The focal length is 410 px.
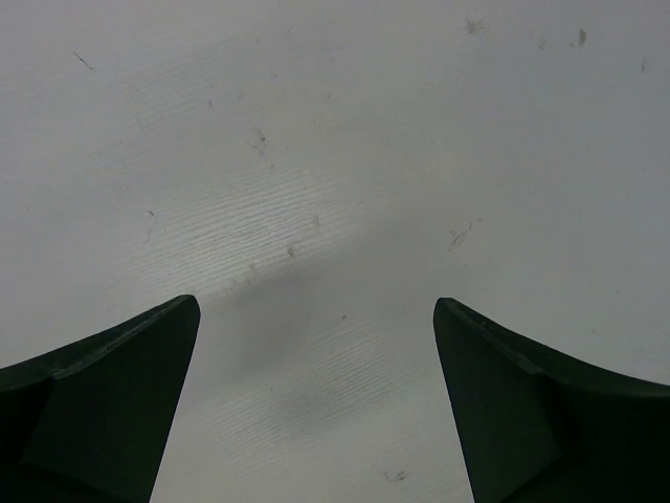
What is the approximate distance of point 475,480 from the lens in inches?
4.39

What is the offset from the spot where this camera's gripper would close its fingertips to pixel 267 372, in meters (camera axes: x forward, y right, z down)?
(0.149, -0.041, 0.067)

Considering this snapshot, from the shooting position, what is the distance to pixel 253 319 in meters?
0.298

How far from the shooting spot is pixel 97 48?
284 mm

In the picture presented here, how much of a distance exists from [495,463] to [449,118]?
0.276 m

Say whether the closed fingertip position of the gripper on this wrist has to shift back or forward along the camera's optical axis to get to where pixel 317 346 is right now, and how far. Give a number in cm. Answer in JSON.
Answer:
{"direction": "forward", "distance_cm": 15.4}

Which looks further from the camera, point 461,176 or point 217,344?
point 461,176

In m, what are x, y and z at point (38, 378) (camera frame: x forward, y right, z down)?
(0.075, -0.054, 0.022)

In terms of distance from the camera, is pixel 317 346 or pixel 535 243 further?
pixel 535 243

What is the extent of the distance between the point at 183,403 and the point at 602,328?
1.102 ft

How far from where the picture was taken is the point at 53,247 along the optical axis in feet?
0.919

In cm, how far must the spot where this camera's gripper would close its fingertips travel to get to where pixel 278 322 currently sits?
15.7

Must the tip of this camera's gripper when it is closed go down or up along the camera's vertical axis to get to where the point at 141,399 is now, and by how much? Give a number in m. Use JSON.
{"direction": "down", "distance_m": 0.020}

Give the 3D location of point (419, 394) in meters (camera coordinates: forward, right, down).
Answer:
(0.314, 0.068, 0.105)

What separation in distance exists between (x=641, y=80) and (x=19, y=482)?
1.494 feet

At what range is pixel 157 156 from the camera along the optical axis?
0.949 feet

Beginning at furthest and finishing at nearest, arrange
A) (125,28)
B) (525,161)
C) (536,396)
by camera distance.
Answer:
(525,161) → (125,28) → (536,396)

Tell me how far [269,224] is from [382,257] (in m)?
0.088

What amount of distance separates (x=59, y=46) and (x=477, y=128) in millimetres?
311

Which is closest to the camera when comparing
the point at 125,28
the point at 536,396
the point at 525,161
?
the point at 536,396

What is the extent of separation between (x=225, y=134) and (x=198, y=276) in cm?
10.4

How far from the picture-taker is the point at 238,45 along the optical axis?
0.975 ft

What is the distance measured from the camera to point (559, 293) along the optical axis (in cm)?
33.0

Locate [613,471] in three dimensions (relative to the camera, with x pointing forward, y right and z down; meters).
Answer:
(0.062, 0.043, 0.032)

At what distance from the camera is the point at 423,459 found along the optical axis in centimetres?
31.4

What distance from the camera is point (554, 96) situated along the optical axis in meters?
0.330

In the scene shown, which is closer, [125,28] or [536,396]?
[536,396]
